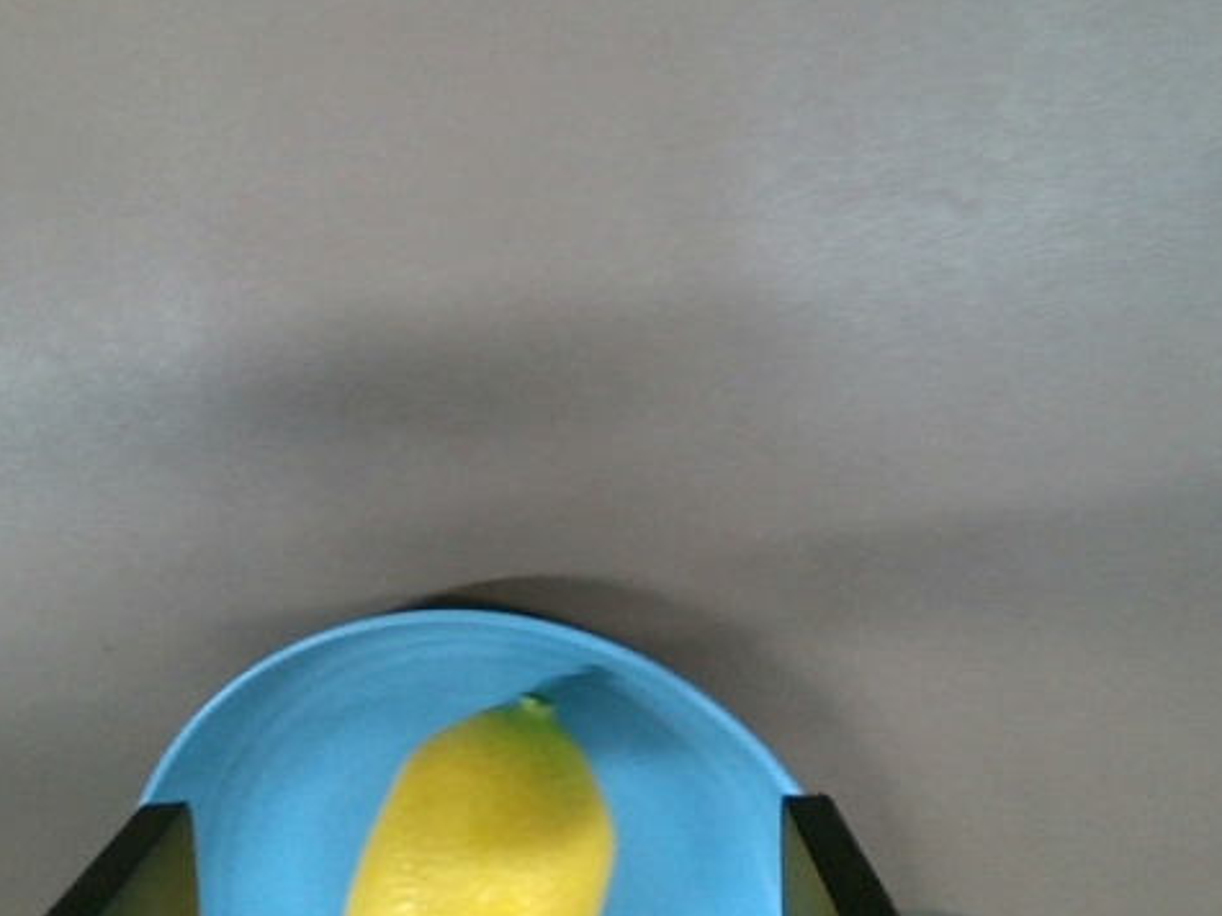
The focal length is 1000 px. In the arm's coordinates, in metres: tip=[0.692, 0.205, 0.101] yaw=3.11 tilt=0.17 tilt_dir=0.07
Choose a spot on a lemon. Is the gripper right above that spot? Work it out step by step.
Lemon: at (479, 888)
Spot straight below the gripper: (568, 643)
Error right in the picture: about -0.013 m
Error up in the picture: about -0.040 m
Picture right, in the arm's axes = (cos(yaw), sin(yaw)) = (cos(3.11), sin(3.11)) = (-1.000, 0.032)
Picture up, in the arm's axes = (-sin(yaw), cos(yaw)) = (-0.032, -1.000)
Move = error right * picture right + error up * picture up = -0.013 * (-1.000, 0.032) + (-0.040) * (-0.032, -1.000) = (0.014, 0.040) m
New position = tip + move = (0.692, 0.205) + (0.014, 0.040) = (0.706, 0.245) m
Distance to move = sqrt(0.014^2 + 0.040^2) = 0.042 m
Lined up (within 0.02 m)? 0.042 >= 0.02, so no
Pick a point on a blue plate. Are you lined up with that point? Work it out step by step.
Blue plate: at (284, 765)
Spot straight below the gripper: (568, 643)
Error right in the picture: about -0.080 m
Error up in the picture: about -0.041 m
Picture right, in the arm's axes = (cos(yaw), sin(yaw)) = (cos(3.11), sin(3.11)) = (-1.000, 0.032)
Picture up, in the arm's axes = (-sin(yaw), cos(yaw)) = (-0.032, -1.000)
Move = error right * picture right + error up * picture up = -0.080 * (-1.000, 0.032) + (-0.041) * (-0.032, -1.000) = (0.081, 0.038) m
New position = tip + move = (0.692, 0.205) + (0.081, 0.038) = (0.773, 0.243) m
Distance to move = sqrt(0.081^2 + 0.038^2) = 0.089 m
Lined up (within 0.02 m)? 0.089 >= 0.02, so no
